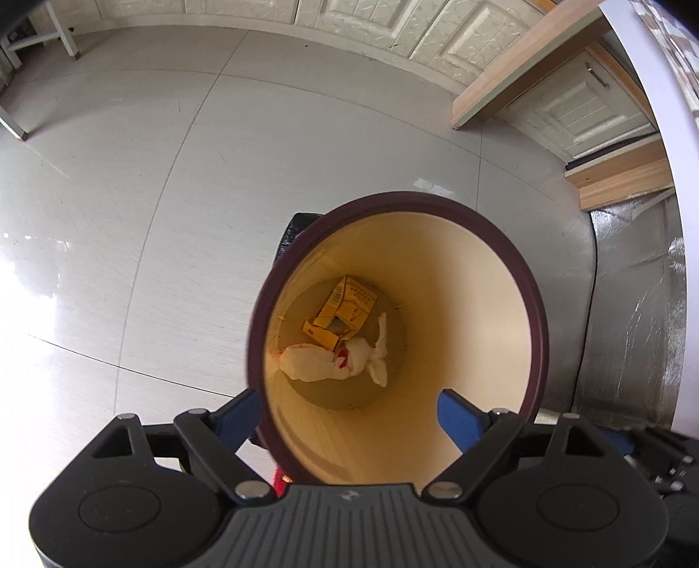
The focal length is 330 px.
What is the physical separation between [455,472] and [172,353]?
690 millimetres

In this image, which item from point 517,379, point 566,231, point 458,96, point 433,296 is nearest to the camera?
point 517,379

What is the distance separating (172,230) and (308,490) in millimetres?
718

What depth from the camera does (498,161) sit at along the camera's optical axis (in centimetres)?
84.8

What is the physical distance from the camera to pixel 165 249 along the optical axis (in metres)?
0.622

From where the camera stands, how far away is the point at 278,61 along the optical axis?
67.7 centimetres

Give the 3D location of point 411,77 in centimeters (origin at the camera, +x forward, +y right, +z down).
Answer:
(77.5, 19.0, -72.9)

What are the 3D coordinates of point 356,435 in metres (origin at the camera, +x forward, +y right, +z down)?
(0.353, 0.009, 0.131)

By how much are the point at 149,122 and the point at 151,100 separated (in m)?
0.080

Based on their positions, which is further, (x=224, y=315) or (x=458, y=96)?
(x=458, y=96)

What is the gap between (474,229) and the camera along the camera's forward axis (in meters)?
0.241

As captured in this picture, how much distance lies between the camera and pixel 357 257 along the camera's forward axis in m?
0.363

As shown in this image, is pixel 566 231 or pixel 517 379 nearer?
pixel 517 379

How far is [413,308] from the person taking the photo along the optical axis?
435 millimetres

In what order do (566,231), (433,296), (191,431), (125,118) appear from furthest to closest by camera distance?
(566,231), (125,118), (433,296), (191,431)

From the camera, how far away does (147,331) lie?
0.612 meters

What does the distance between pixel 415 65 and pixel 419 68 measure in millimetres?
15

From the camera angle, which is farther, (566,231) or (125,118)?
(566,231)

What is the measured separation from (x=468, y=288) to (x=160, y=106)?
2.766ft

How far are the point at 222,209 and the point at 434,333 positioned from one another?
52.7 cm

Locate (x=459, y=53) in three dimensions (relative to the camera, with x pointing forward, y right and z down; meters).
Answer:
(0.632, 0.304, -0.726)

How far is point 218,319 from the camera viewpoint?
0.653 metres

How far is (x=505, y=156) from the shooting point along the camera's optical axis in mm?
857
